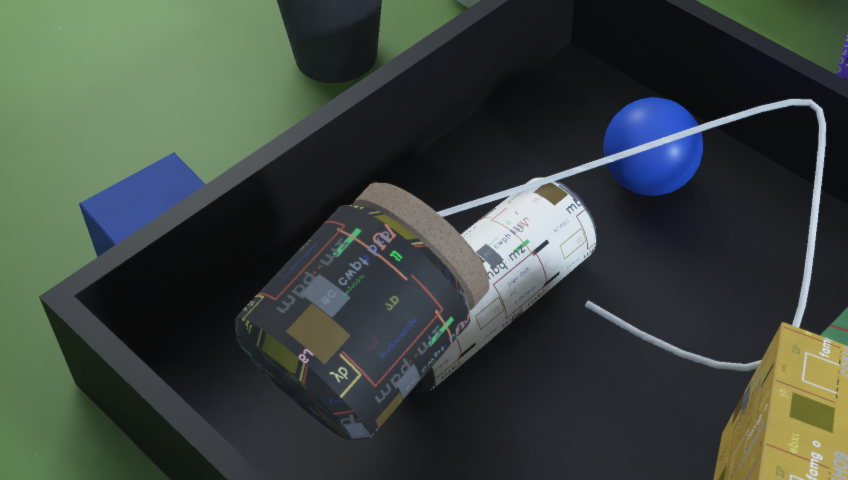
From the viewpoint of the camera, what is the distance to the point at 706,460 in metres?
0.624

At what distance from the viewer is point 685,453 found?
2.058 ft

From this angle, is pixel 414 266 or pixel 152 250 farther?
pixel 152 250

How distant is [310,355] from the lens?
53.1 cm

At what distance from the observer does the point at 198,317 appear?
69.2 cm

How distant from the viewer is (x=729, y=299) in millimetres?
690

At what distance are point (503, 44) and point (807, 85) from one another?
18.3 centimetres

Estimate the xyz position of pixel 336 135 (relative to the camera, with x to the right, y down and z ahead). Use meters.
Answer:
(-0.049, -0.058, 0.699)

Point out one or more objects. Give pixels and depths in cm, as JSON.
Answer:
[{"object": "jar", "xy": [364, 309], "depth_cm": 53.9}]

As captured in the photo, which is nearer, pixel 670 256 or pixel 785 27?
pixel 670 256

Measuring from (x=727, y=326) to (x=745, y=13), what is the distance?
272 millimetres

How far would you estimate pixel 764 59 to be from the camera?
71.7cm

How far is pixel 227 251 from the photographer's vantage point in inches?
26.90

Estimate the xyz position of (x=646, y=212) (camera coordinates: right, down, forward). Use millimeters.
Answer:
(130, -16, 734)

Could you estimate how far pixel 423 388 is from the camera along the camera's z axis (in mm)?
635

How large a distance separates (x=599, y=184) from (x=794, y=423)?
27.1 centimetres

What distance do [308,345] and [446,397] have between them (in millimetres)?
141

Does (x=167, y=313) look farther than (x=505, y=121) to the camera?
No
